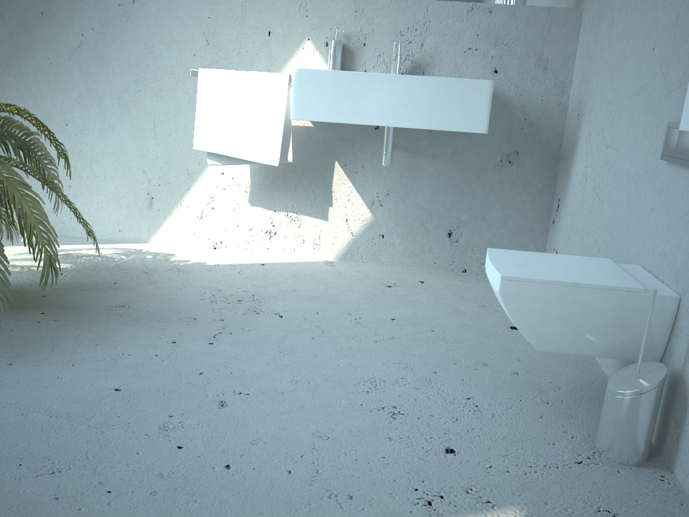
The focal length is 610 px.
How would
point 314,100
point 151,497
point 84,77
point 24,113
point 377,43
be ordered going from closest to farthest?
point 151,497 < point 24,113 < point 314,100 < point 377,43 < point 84,77

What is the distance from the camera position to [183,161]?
2986 millimetres

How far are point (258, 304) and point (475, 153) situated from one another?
1246mm

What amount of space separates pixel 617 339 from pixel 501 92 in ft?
5.04

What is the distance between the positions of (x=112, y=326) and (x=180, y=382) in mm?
491

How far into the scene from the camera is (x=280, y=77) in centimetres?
263

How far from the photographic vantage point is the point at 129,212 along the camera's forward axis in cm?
309

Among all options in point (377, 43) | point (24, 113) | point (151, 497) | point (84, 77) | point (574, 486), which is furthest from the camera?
point (84, 77)

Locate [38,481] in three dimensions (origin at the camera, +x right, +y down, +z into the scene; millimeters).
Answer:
(-632, 460, 1255)

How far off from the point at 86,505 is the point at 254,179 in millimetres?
1982

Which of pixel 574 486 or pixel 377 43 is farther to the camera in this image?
pixel 377 43

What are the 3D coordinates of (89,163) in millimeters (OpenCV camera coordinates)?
(-1279, -477, 3044)

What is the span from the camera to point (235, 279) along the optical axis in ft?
8.62

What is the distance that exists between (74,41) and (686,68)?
260cm

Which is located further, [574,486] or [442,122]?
[442,122]

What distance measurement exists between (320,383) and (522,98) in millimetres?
1702

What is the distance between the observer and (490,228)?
114 inches

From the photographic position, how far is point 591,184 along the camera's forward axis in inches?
89.7

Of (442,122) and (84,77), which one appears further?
(84,77)

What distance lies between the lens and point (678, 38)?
64.1 inches

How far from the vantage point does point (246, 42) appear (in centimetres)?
281

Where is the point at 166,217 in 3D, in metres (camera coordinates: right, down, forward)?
(-0.90, -0.21, 3.07)

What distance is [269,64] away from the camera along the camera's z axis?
9.25 feet
